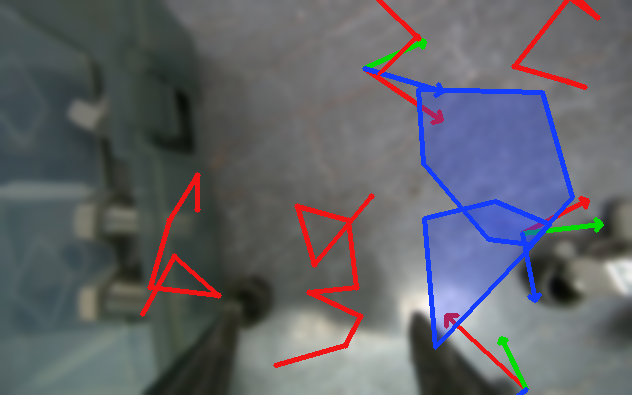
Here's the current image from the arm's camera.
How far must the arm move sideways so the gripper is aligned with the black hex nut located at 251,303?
Left 3.7 centimeters
